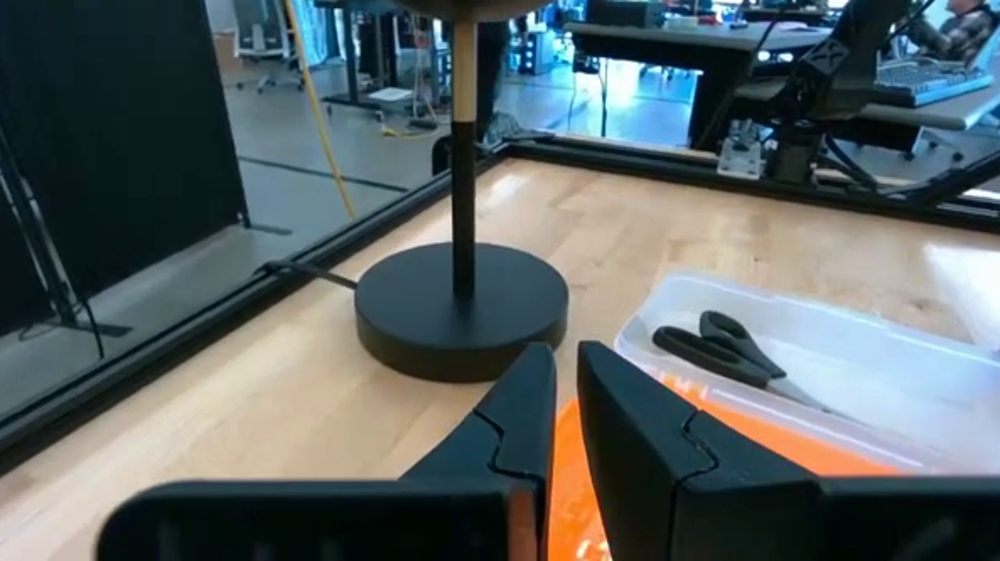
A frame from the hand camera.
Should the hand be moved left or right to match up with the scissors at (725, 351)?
Right.

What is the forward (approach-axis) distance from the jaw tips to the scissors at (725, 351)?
214 mm.

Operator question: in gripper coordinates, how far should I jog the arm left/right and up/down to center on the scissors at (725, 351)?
Right 128 mm, down 117 mm.

